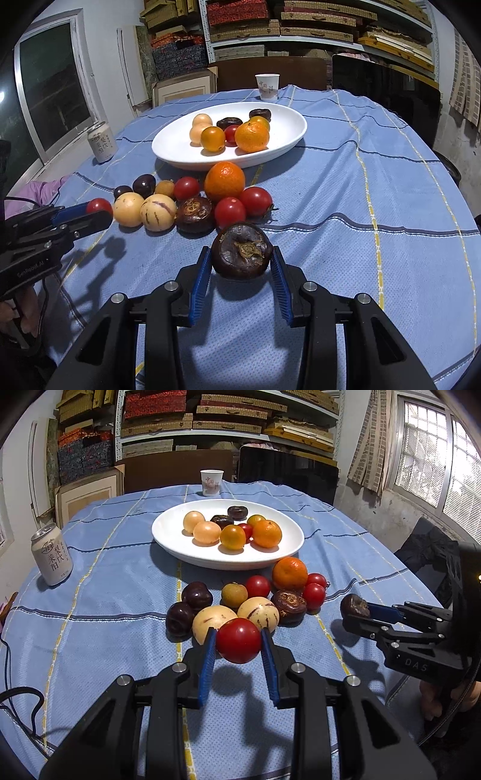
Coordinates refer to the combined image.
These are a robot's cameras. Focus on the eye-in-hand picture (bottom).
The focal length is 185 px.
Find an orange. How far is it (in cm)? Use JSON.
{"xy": [267, 533], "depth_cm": 27.1}
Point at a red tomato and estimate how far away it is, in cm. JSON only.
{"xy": [238, 645], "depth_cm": 10.6}
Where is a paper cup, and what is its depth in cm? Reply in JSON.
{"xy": [212, 482], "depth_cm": 49.7}
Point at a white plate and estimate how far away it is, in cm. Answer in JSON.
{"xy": [172, 536], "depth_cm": 28.9}
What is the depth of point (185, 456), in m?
1.062
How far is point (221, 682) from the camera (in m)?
0.142
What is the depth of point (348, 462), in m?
1.228
